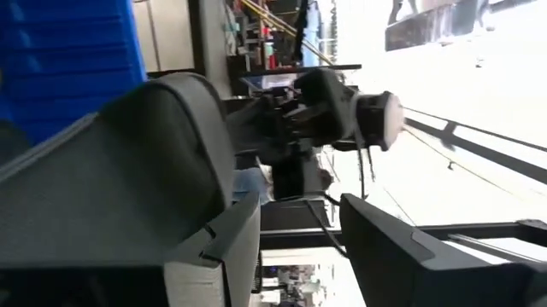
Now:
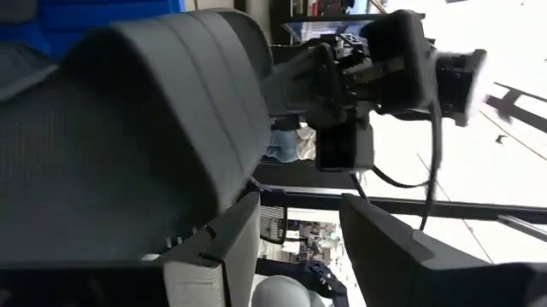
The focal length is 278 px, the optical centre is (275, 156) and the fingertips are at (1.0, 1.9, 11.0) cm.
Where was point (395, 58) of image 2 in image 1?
[322, 102]
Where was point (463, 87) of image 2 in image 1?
[379, 119]
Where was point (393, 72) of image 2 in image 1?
[321, 113]
